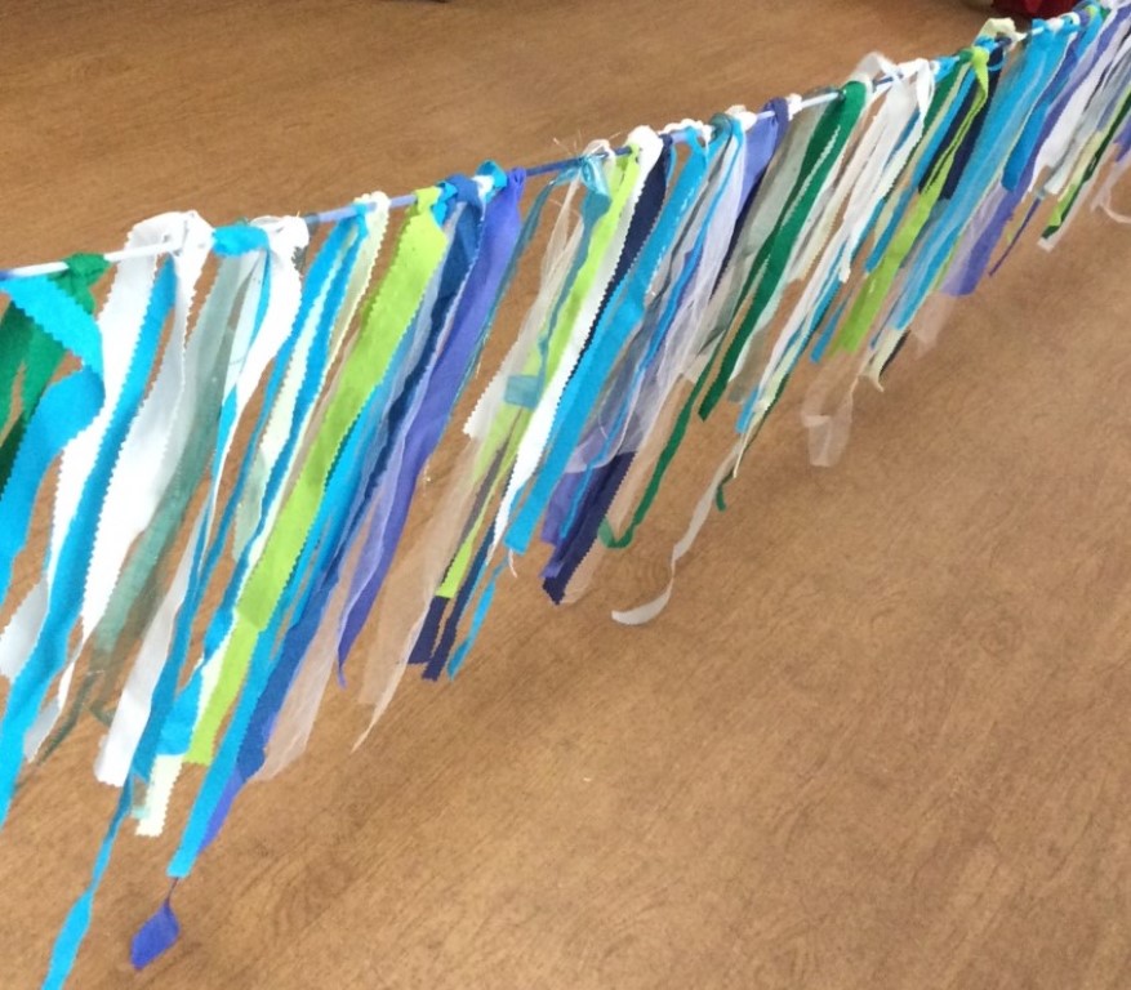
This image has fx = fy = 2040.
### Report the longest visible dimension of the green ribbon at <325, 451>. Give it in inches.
13.9 in.

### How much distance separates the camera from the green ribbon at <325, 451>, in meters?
1.169 m.

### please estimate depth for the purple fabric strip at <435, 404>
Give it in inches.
47.8 in.

